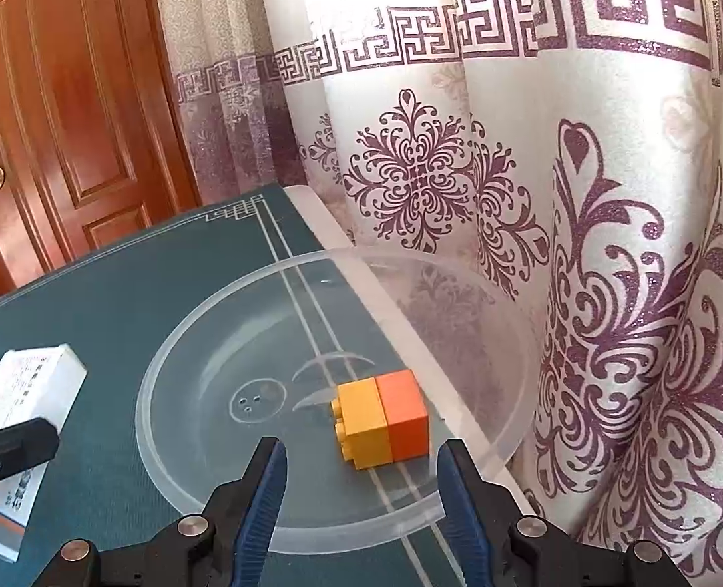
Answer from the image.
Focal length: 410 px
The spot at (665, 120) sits 68 mm from the camera.
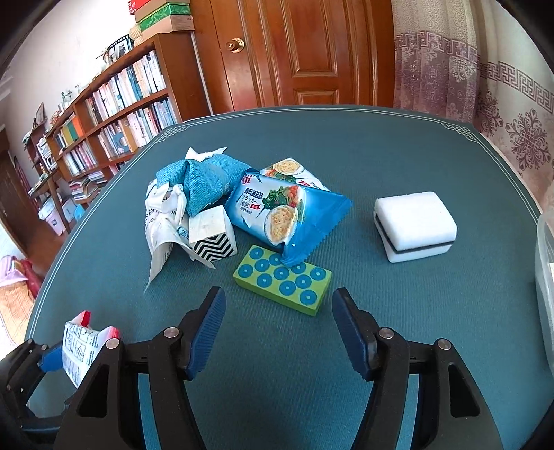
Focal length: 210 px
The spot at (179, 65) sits 603 mm from the camera.
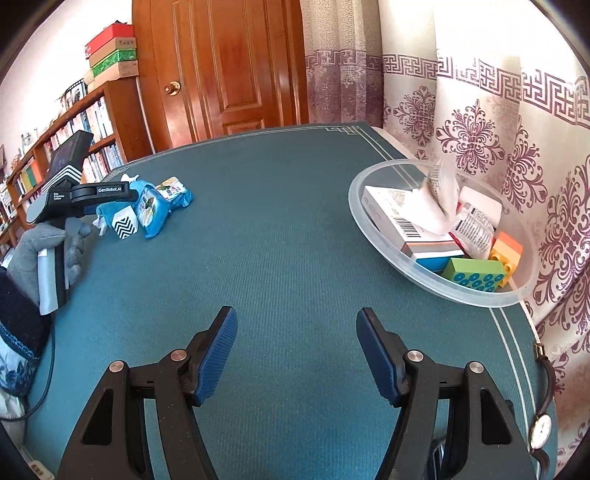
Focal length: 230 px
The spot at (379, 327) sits 92 mm from the camera.
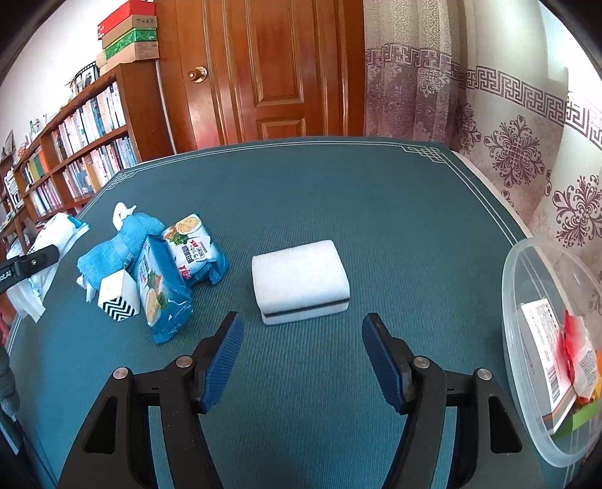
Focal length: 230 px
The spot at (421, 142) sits 386 mm from the camera.
